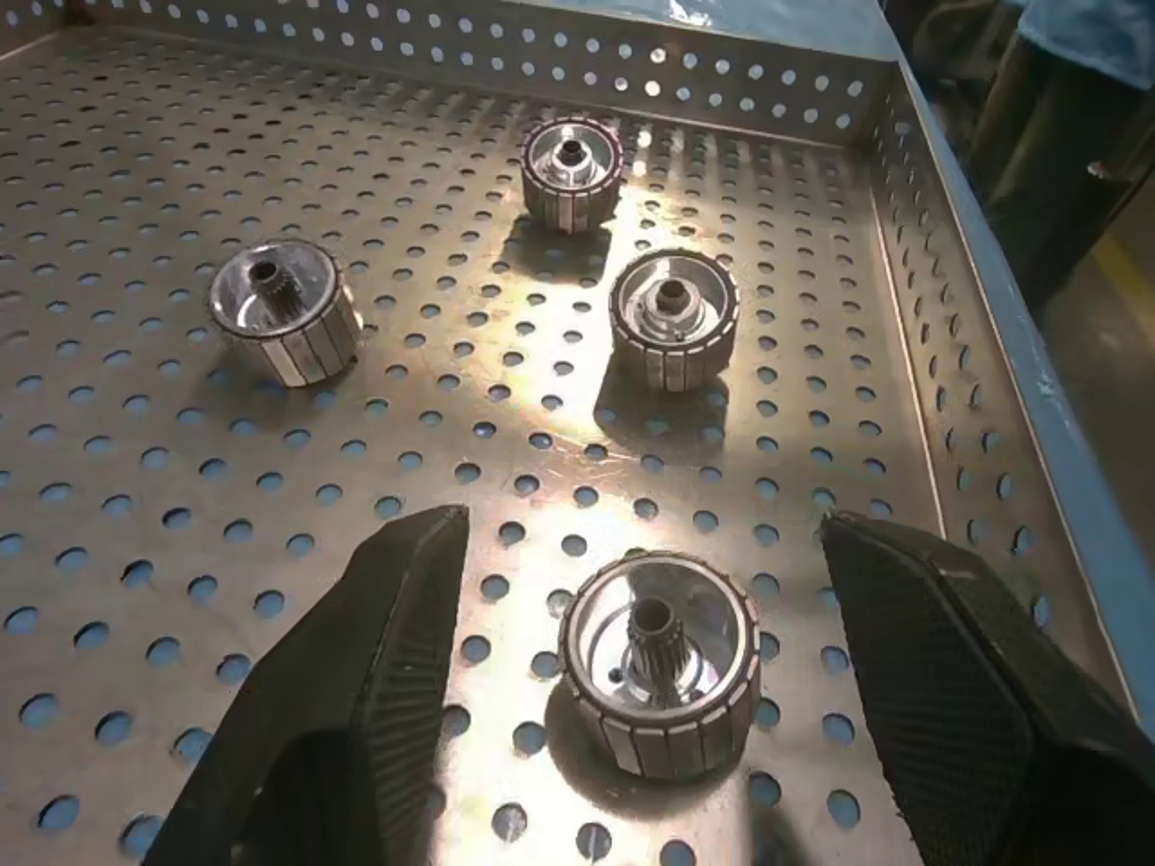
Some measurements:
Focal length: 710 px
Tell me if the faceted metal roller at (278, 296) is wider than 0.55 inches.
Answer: yes
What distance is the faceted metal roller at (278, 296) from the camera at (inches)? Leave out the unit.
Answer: 7.0
